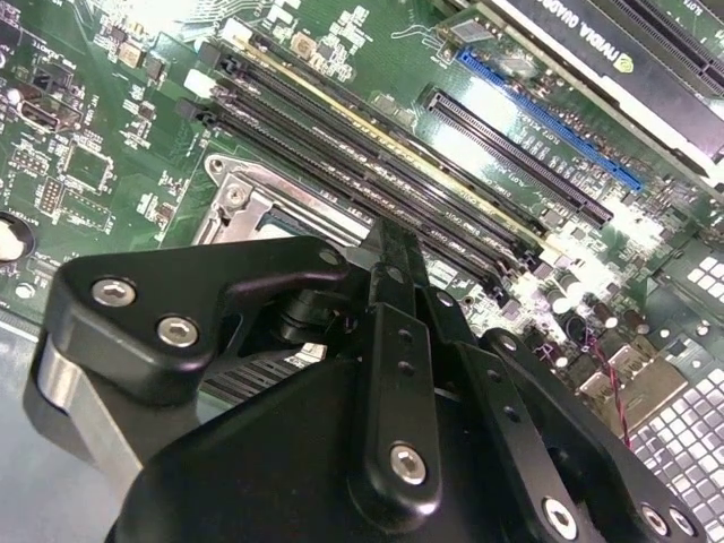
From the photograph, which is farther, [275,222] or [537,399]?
[275,222]

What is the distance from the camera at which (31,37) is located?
0.164m

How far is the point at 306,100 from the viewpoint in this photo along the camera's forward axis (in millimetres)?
171

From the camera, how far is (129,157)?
0.183 metres

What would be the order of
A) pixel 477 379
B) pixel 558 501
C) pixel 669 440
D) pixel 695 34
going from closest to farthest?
pixel 558 501, pixel 477 379, pixel 695 34, pixel 669 440

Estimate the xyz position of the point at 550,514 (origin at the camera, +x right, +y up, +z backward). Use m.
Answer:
(0.028, -0.036, -0.065)

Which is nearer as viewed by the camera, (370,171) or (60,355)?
(60,355)

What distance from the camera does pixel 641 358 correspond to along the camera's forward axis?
20.7 centimetres

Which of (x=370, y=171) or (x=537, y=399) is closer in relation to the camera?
(x=537, y=399)

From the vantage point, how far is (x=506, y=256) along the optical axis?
0.197 meters

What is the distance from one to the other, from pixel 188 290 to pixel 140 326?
0.042 feet

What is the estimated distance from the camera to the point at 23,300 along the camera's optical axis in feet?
0.701

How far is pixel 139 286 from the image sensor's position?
0.075 m

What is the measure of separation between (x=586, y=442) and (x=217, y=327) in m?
0.078

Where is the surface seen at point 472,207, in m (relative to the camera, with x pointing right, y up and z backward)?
(0.047, 0.026, -0.190)

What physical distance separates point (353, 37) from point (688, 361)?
0.632ft

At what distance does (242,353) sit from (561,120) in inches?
5.37

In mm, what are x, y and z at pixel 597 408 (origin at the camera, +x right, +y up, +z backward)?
(116, -68, -217)

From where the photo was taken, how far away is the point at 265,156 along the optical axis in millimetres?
183

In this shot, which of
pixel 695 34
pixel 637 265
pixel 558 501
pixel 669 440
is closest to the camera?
pixel 558 501

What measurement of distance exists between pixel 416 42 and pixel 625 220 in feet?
0.386

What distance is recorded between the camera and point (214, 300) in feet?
0.264
